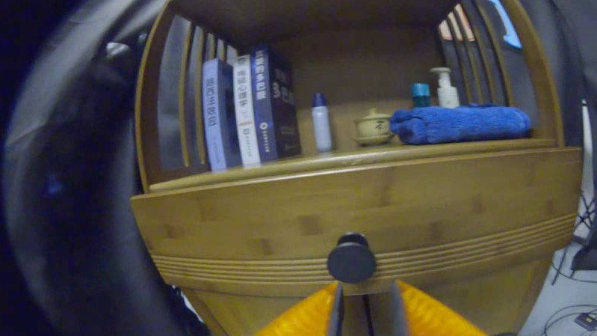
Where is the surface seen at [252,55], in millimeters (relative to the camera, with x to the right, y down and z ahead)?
(-106, -252, 433)

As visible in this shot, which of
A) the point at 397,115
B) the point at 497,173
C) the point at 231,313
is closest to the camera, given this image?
the point at 497,173

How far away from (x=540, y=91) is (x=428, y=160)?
211 millimetres

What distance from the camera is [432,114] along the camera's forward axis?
25.0 cm

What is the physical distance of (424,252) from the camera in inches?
7.83

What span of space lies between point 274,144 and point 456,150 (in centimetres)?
30.7

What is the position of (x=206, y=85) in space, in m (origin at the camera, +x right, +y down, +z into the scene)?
(-0.188, -0.182, 0.430)

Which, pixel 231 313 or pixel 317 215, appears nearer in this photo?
pixel 317 215

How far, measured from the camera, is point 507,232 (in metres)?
0.175

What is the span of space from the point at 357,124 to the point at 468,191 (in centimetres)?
30.6

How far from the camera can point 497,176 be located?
0.181 meters

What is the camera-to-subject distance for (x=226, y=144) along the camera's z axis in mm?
446

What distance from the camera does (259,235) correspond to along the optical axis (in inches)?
9.40

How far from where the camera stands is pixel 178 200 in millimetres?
265

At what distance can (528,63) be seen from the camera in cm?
18.9

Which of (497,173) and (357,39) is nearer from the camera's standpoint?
(497,173)

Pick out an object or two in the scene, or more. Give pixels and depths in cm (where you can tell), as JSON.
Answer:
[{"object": "drawer", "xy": [361, 212], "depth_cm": 21.2}, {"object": "teal-capped container", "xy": [421, 94], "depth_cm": 44.1}, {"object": "wooden cabinet", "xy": [241, 317]}, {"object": "pale floor", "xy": [555, 302], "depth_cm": 36.7}, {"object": "little lidded ceramic pot", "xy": [373, 127], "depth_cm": 44.2}, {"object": "rolled blue towel", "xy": [459, 123], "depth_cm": 23.7}]

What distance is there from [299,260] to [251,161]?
0.873ft
